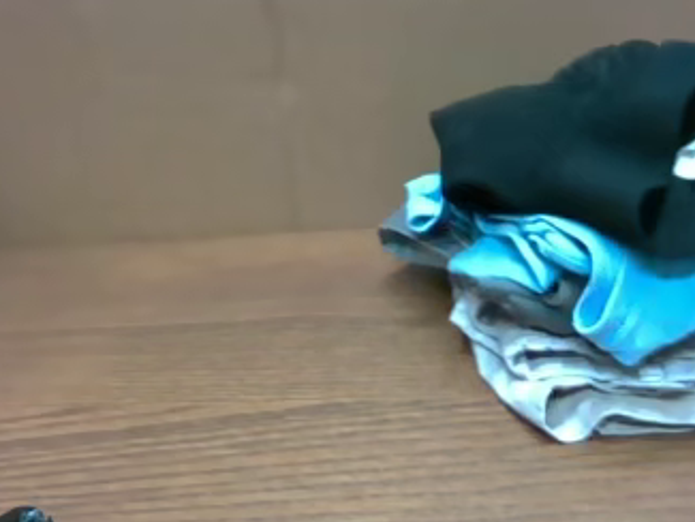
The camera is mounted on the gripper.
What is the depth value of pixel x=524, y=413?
36.7 cm.
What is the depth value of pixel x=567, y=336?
37.6 cm.
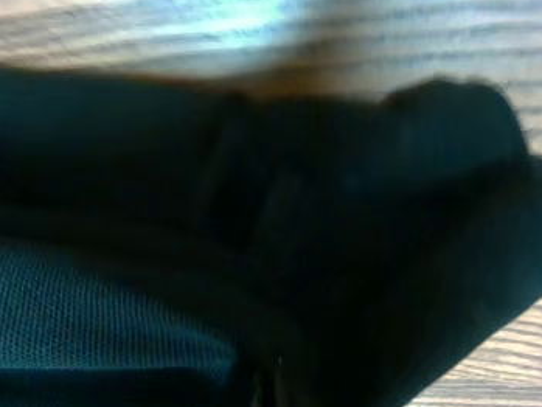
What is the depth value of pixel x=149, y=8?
18.8 cm.
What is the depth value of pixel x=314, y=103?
19.7 cm.
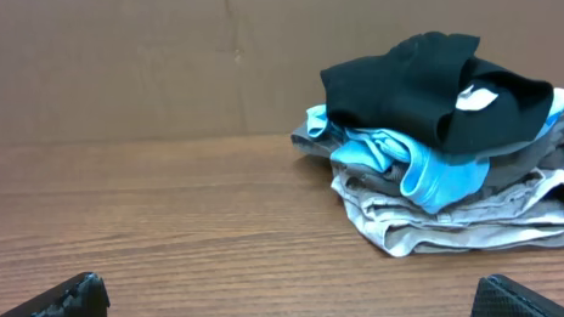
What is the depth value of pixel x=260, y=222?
42.8 cm.
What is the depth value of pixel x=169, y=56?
58.5 cm.
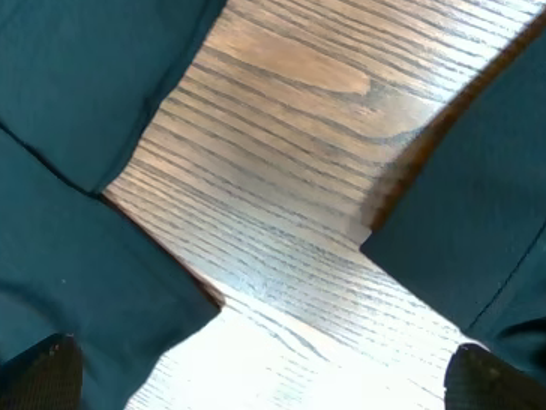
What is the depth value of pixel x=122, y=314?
26.5 cm.
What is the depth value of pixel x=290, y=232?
23.7 cm.
